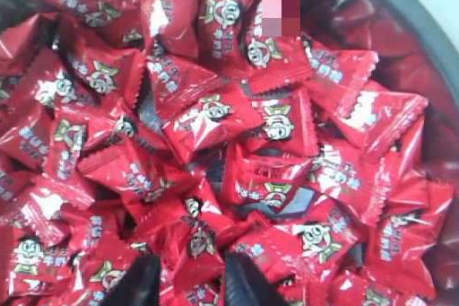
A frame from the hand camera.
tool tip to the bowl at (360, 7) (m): 0.12
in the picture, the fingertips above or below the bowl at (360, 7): below
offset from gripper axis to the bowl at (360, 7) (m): right by 0.06, then up by 0.07
